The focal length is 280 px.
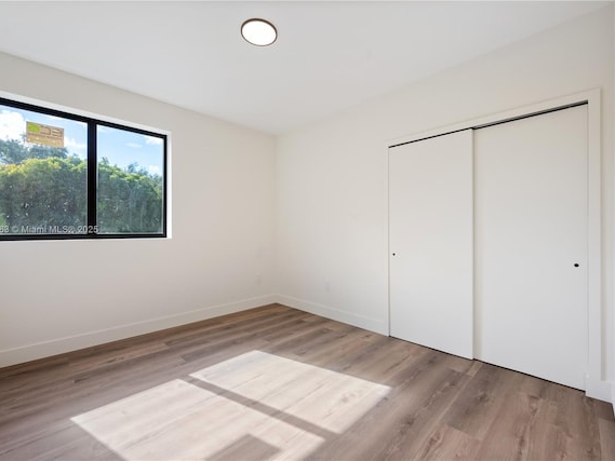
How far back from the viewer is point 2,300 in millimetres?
2412

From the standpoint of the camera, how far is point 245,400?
1.99 m

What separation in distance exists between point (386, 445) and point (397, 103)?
309cm

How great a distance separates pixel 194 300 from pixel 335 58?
3.20 metres

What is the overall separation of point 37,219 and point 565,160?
457 centimetres

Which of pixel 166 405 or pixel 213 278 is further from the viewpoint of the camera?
pixel 213 278

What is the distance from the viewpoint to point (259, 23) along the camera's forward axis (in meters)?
2.09

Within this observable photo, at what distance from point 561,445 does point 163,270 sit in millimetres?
3698

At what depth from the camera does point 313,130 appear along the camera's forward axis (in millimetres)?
4035

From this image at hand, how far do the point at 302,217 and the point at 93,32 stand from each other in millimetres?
2931

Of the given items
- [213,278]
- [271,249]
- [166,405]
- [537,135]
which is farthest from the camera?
[271,249]

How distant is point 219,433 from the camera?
1.66m

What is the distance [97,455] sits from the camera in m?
1.49

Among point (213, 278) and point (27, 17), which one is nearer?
point (27, 17)

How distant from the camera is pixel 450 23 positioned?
6.98 feet

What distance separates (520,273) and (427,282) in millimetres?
792

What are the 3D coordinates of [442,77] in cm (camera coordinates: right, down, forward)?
(133, -151, 277)

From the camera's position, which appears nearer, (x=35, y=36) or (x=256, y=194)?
(x=35, y=36)

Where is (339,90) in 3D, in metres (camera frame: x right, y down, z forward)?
(0.36, -1.56, 3.12)

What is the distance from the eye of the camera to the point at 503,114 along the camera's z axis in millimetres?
2410

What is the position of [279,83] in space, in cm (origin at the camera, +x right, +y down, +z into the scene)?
(-30, -156, 297)

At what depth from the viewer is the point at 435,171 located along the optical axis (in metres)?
2.85

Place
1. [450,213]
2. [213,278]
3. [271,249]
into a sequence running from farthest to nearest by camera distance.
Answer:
1. [271,249]
2. [213,278]
3. [450,213]
